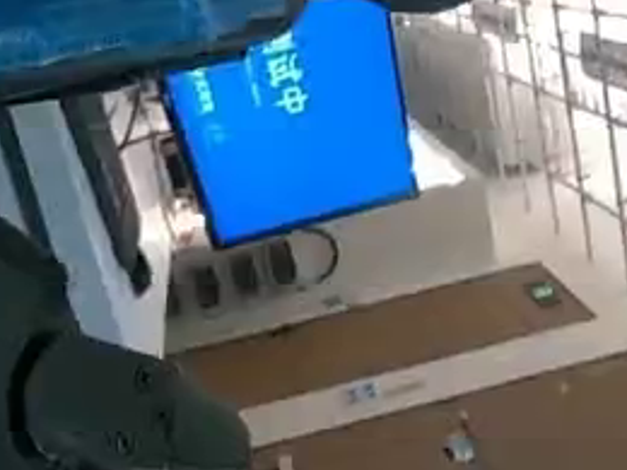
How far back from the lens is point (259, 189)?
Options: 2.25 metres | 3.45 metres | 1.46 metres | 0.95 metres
1.46 metres

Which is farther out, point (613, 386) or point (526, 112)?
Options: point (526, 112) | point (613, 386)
point (526, 112)

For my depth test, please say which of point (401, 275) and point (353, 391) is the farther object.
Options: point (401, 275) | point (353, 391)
point (401, 275)

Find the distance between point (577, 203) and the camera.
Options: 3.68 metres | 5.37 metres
5.37 metres

